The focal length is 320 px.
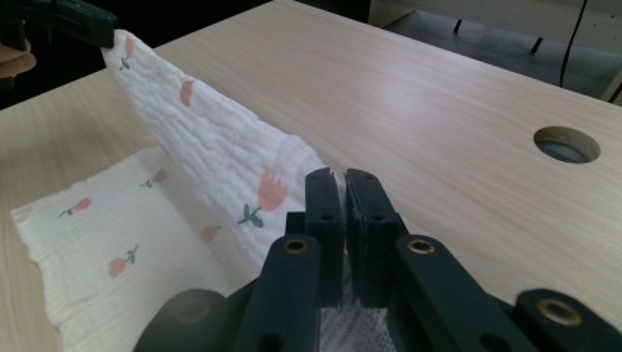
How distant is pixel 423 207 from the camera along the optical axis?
0.835ft

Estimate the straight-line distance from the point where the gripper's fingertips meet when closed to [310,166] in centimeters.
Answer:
2.1

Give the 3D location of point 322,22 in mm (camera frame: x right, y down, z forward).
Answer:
(19, -249, 518)

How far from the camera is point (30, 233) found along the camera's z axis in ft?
0.924

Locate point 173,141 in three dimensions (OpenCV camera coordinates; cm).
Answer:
(-9.0, -2.2, 21.0)

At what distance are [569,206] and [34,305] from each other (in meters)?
0.407

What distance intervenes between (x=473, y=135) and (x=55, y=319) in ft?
1.217

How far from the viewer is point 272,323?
0.049 meters

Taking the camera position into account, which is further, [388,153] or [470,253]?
[388,153]

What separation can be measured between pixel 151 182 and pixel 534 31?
140.6 cm

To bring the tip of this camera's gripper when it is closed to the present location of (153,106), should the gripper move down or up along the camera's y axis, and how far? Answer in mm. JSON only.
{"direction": "up", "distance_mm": 57}

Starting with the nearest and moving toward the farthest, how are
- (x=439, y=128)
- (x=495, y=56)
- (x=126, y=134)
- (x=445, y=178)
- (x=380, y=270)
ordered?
(x=380, y=270)
(x=445, y=178)
(x=439, y=128)
(x=126, y=134)
(x=495, y=56)

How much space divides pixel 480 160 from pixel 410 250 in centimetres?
25.1

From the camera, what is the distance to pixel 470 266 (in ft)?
0.715

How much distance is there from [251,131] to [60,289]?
0.206m

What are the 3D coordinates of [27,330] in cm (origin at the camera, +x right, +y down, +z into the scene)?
(-19.7, 10.8, 22.2)

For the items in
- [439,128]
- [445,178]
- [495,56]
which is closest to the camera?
[445,178]

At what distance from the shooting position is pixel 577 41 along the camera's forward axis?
108.8 cm

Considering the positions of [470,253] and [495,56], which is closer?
[470,253]

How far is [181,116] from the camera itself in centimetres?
20.8

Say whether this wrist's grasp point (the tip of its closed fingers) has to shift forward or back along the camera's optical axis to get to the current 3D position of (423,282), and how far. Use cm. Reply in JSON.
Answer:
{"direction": "back", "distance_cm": 5.5}

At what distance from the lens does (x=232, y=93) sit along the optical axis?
15.93 inches

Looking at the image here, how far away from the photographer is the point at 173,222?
27.1 centimetres

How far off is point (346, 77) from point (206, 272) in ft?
0.927

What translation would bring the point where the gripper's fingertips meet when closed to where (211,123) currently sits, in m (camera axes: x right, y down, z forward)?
(-0.066, -0.037, 0.072)

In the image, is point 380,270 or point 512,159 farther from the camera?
point 512,159

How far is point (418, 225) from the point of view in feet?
0.801
